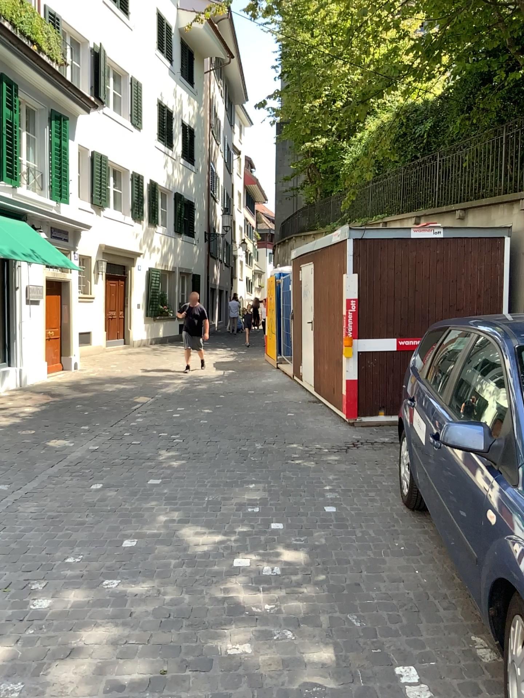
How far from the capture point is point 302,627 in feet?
9.22

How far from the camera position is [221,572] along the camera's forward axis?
340 centimetres

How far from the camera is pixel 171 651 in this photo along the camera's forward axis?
2.61m

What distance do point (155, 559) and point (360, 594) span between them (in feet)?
4.17

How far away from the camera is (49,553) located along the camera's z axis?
3689 millimetres

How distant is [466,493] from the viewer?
2484 mm

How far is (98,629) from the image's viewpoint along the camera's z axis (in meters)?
2.80

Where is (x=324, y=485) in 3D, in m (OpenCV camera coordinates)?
(0.52, 1.16, 4.89)

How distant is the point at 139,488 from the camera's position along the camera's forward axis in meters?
4.87

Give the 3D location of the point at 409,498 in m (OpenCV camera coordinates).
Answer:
(1.09, 1.13, 4.35)

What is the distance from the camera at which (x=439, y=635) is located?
8.90 feet

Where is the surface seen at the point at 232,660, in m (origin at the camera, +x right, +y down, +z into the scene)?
(-0.14, 1.36, 2.54)

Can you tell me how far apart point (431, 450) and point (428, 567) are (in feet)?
2.61

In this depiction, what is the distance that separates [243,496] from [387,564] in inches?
58.7

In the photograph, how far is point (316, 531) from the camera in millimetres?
3982
